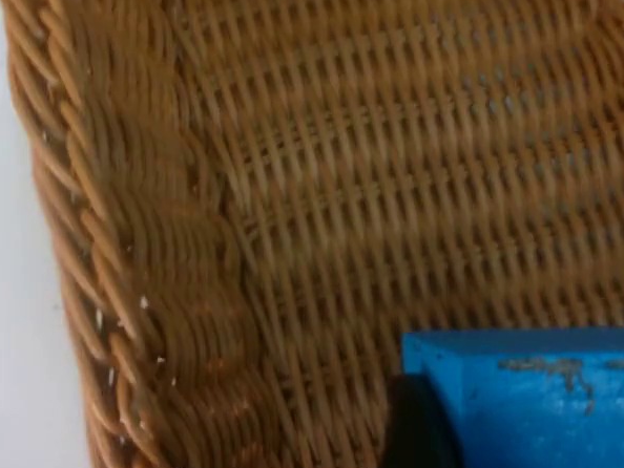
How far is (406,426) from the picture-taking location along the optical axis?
93 millimetres

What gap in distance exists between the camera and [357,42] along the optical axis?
0.206 m

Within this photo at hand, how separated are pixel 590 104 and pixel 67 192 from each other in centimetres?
15.6

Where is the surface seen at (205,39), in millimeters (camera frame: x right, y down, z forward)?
(-34, -62, 206)

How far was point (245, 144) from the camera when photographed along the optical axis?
0.643 feet

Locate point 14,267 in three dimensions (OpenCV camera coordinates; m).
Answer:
(-0.091, 0.010, 0.198)

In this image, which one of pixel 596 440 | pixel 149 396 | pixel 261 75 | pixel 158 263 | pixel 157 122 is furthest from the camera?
pixel 261 75

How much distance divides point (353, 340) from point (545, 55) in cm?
11.0

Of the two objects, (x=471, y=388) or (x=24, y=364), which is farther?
(x=24, y=364)

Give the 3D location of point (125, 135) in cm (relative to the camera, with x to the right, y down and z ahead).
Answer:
(-4.5, -2.4, 15.9)

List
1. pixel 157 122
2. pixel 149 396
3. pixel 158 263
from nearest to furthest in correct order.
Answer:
pixel 149 396
pixel 158 263
pixel 157 122

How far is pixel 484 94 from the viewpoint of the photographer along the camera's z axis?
202 millimetres

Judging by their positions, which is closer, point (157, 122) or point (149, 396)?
point (149, 396)

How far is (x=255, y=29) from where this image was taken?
0.207 meters

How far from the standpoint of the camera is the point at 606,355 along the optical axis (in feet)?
0.303

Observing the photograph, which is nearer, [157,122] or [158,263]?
[158,263]

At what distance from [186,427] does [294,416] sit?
0.050 metres

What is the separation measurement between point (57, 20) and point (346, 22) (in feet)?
0.308

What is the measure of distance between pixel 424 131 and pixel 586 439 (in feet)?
0.408

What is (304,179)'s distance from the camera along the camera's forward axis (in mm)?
194

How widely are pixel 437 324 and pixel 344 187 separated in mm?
49

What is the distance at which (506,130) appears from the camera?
199 mm

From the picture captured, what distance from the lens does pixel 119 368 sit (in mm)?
126
